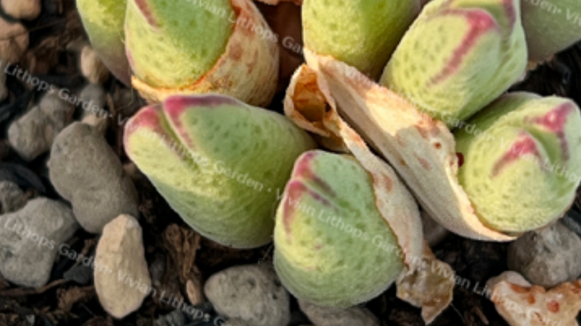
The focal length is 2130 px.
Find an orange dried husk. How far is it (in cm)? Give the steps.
Location: (387, 195)
Endpoints: (296, 72), (448, 305)
Size in pixels = √((448 − 296)² + (305 − 72)²) = 278 px
Real size ≈ 1.7 cm
Distance = focal length × real size / size in pixels = 2130 × 1.7 / 278 = 13.0 cm
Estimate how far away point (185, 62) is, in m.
0.123
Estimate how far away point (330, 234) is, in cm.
12.0
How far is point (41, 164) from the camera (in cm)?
14.3
